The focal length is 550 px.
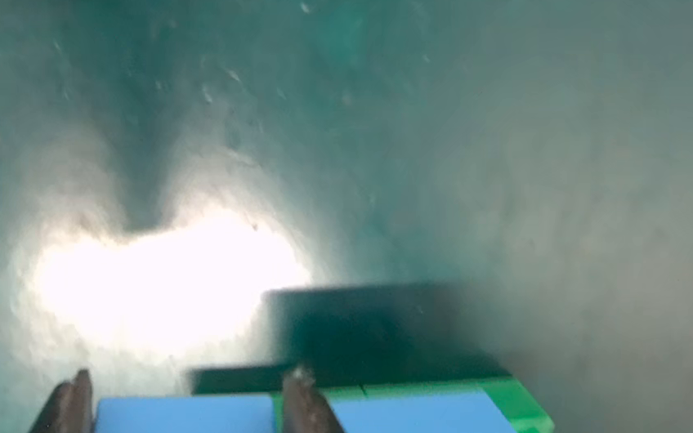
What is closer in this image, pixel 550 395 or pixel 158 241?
pixel 158 241

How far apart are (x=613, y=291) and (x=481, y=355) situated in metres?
0.055

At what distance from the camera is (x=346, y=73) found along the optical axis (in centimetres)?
16.7

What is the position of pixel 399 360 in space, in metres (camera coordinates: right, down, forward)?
(0.016, 0.048, 0.227)

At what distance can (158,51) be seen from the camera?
14.0 centimetres

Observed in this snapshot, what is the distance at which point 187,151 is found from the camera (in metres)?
0.157

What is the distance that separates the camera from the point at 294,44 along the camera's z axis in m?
0.156

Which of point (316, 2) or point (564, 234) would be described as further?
point (564, 234)

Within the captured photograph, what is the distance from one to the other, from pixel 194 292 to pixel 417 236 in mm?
77

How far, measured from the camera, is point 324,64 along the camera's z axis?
16.2 cm

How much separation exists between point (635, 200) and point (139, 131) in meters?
0.179

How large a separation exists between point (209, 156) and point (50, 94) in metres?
0.050

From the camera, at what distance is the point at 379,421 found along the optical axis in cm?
20.2

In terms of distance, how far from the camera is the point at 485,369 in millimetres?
244

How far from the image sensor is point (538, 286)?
0.235 metres

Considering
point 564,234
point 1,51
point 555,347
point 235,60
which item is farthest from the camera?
point 555,347

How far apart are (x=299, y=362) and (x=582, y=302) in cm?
11.0

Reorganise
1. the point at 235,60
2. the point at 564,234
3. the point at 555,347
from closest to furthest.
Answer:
the point at 235,60 < the point at 564,234 < the point at 555,347

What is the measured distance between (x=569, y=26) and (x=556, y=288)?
93 millimetres

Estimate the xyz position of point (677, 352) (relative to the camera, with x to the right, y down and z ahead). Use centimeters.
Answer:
(12.6, 4.7, 27.9)

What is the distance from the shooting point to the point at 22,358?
0.167 m

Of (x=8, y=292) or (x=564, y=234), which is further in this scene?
(x=564, y=234)

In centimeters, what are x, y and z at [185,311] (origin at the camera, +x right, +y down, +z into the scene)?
(-5.4, 3.0, 18.2)
